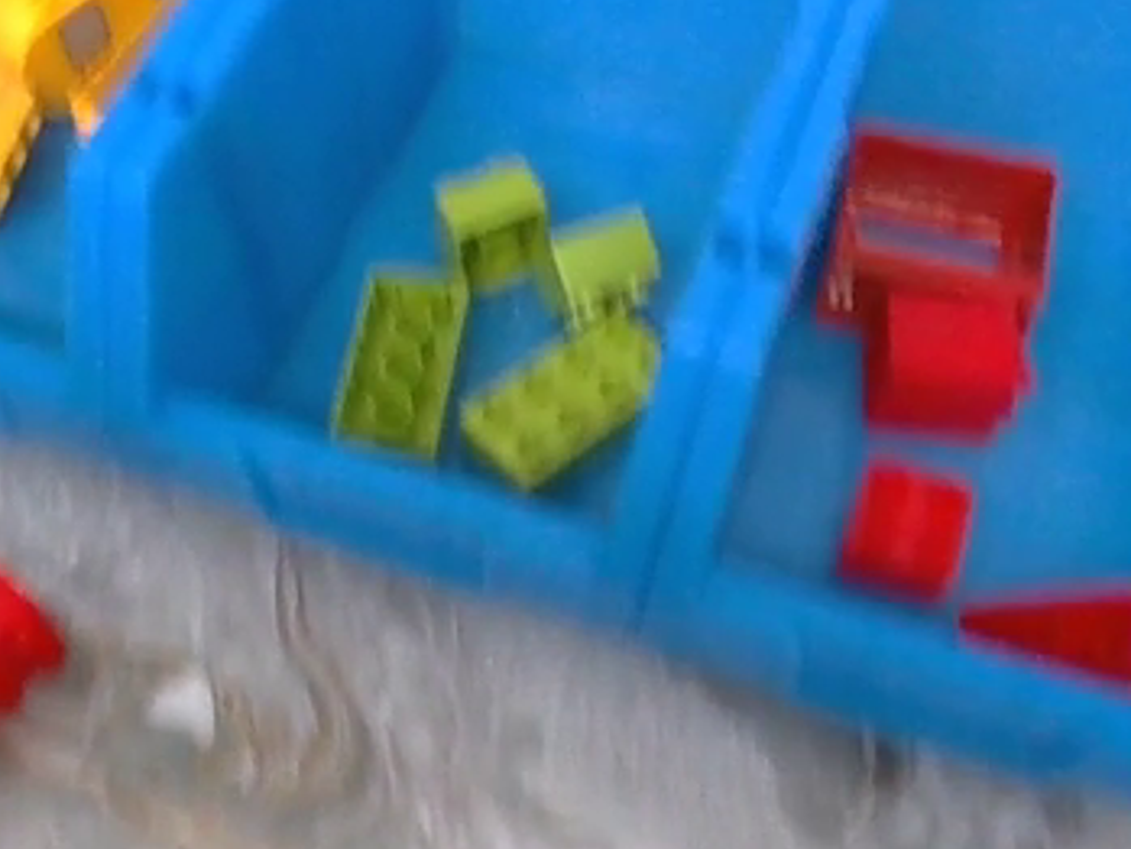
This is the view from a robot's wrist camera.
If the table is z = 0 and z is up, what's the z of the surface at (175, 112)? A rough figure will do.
It's 11 cm up.
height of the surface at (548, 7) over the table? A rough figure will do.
Its height is 3 cm.
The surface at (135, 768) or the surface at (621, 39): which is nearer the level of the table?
The surface at (135, 768) is lower.
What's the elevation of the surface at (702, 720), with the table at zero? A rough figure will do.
Its height is 0 cm.
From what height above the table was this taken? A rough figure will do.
It's 34 cm up.
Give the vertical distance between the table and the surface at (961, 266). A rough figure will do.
It's 3 cm up.
